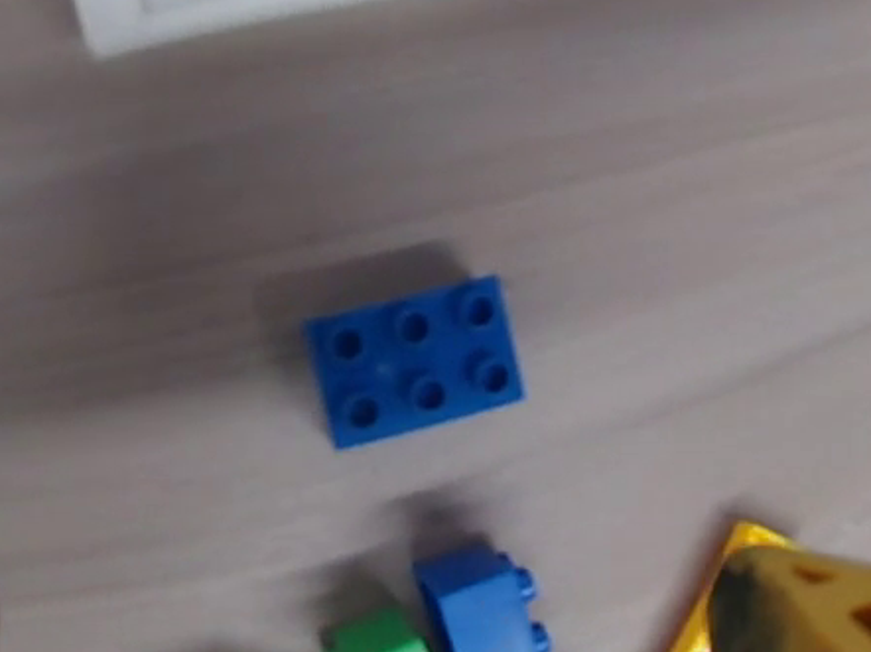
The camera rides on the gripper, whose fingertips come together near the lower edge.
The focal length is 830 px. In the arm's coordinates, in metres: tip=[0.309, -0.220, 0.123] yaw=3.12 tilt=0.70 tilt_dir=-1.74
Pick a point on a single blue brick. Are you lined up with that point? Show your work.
Single blue brick: at (416, 361)
Spot straight below the gripper: (285, 496)
Offset right in the image ≈ 0.029 m
Offset up in the image ≈ 0.034 m
Image right, in the arm's axes = (cos(yaw), sin(yaw)) = (cos(3.12), sin(3.12)) = (-1.000, 0.022)
Image up, in the arm's axes = (-sin(yaw), cos(yaw)) = (-0.022, -1.000)
Move = offset right * image right + offset up * image up = 0.029 * (-1.000, 0.022) + 0.034 * (-0.022, -1.000) = (-0.030, -0.033) m
Goal = tip + move = (0.309, -0.220) + (-0.030, -0.033) = (0.279, -0.253) m
Distance to move = sqrt((-0.030)^2 + (-0.033)^2) = 0.045 m
Lined up (within 0.02 m)? 0.045 >= 0.02, so no
